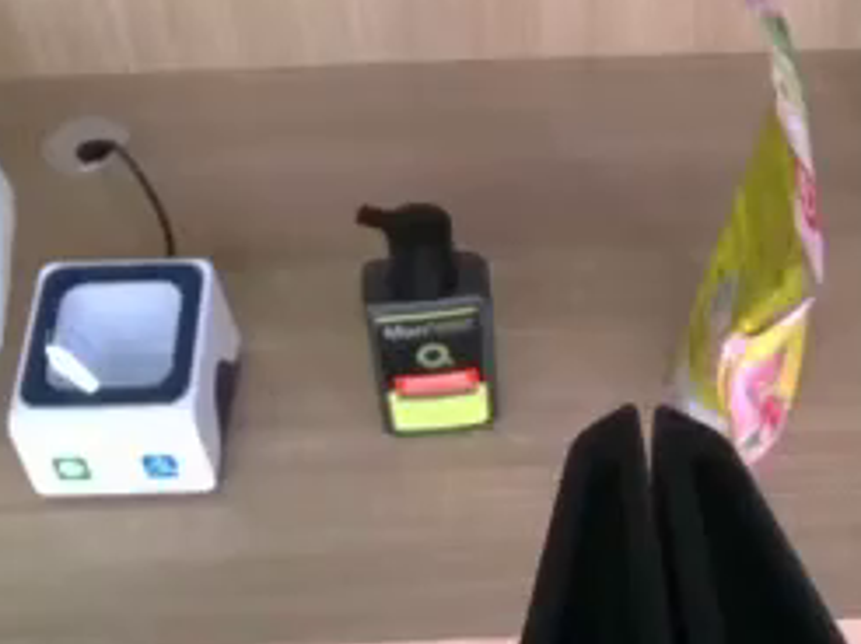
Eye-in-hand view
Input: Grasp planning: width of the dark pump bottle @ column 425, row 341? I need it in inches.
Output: My estimate is 2.4 in.
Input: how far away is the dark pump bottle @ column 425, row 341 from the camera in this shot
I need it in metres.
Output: I'd say 0.570 m.
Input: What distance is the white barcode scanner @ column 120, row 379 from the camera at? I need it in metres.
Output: Approximately 0.582 m.
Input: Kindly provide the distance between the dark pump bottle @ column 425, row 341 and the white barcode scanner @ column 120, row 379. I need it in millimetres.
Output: Close to 157 mm.
